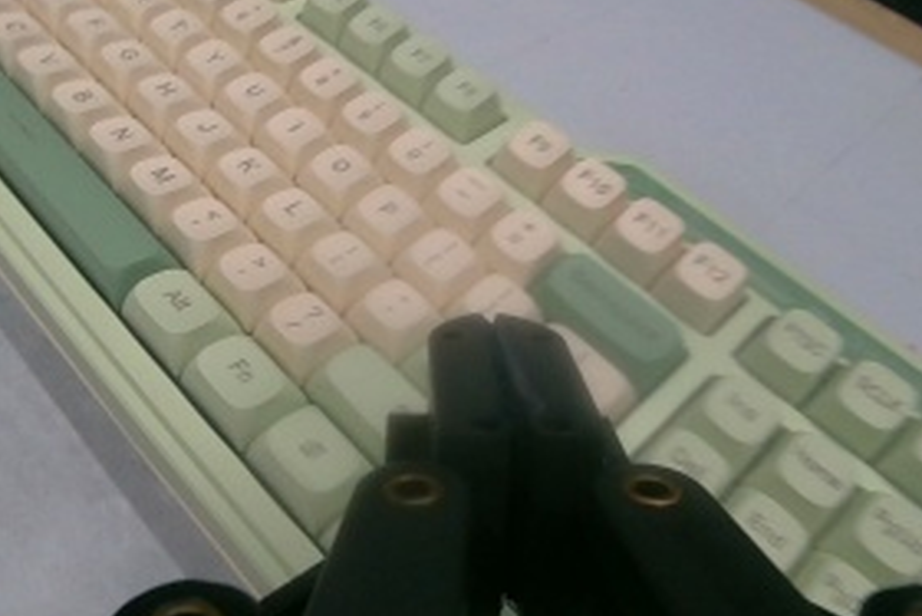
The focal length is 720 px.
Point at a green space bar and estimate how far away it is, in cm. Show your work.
Position in the image: (113, 248)
Edges: (3, 175), (54, 129)
Apparent size = √((54 - 3)² + (175 - 129)²) = 69 px
Actual size ≈ 1.7 cm
Distance = focal length × actual size / apparent size = 720 × 1.7 / 69 = 17.7 cm
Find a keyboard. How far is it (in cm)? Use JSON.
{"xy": [248, 186], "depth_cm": 17.8}
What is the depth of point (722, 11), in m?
0.339
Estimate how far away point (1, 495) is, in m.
0.154
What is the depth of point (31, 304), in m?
0.170
